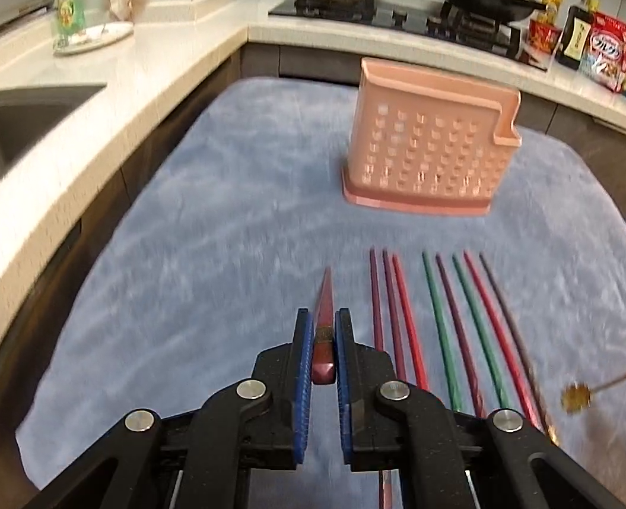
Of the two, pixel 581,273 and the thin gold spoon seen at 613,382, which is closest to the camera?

When pixel 581,273 and the thin gold spoon seen at 613,382 are compared by distance to the camera, the closer is the thin gold spoon seen at 613,382.

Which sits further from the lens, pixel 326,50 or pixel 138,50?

Given pixel 138,50 and pixel 326,50, the farther one from the lens is pixel 326,50.

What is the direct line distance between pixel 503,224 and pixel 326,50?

The distance from pixel 503,224 to pixel 326,50 is 57.4 centimeters.

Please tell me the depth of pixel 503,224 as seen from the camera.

From the viewpoint of this photo, pixel 503,224 is 40.5 centimeters away.

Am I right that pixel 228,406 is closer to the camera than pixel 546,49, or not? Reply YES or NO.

YES

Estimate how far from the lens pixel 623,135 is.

Seen from the camera, pixel 623,135 lies at a depth of 71.9 centimeters.

